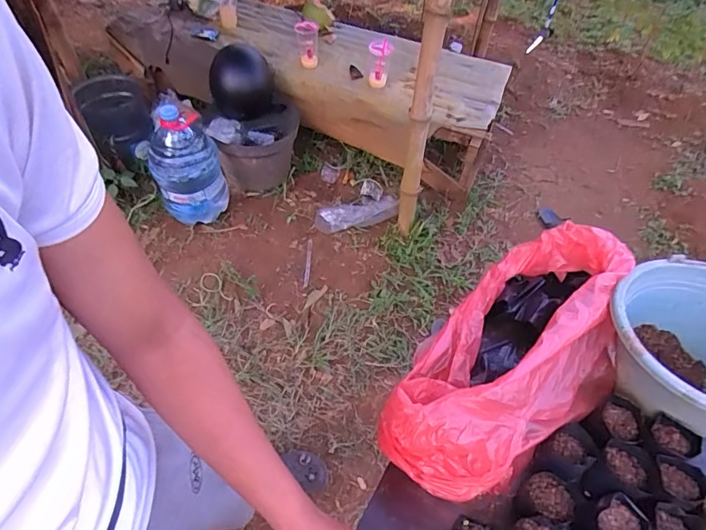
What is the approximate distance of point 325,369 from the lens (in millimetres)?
1496

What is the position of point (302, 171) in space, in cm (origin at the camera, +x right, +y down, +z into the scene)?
(-22.2, -41.4, 205.0)

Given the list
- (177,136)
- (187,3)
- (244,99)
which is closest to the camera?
(177,136)

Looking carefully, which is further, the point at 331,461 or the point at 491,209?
the point at 491,209

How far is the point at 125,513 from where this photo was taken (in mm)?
390

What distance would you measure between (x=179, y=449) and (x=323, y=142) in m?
1.801

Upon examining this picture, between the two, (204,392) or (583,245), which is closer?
(204,392)

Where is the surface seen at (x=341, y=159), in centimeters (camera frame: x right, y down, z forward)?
(-5.3, -47.5, 209.2)

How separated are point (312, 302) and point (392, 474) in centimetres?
104.8

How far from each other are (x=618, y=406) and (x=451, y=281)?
1.112 metres

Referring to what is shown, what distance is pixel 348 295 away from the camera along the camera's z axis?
5.478ft

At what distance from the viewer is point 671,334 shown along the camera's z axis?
744 mm

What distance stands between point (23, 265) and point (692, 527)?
28.69 inches

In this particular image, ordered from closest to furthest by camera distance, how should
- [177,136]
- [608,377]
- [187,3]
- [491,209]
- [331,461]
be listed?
[608,377] → [331,461] → [177,136] → [491,209] → [187,3]

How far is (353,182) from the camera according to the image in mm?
2043

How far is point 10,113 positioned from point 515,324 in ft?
2.249

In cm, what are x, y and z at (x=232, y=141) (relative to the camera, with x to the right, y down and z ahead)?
(-46.9, -48.2, 181.0)

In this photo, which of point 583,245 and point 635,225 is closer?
point 583,245

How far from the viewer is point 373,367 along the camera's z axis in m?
1.516

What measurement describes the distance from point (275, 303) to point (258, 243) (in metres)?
0.293

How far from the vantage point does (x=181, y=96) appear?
2.132m

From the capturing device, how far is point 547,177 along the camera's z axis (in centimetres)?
222.2

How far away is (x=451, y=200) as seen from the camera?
2.010 m
